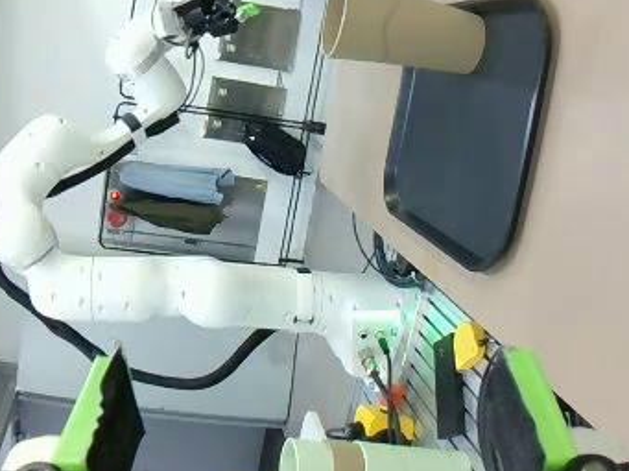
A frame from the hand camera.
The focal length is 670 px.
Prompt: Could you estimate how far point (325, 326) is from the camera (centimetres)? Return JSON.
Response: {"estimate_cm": 112.5}

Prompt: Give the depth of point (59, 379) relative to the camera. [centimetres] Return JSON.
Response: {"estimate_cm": 446.0}

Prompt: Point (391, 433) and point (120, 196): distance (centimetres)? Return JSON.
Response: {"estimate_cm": 345.0}

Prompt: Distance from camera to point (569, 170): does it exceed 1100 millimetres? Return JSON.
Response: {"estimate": false}

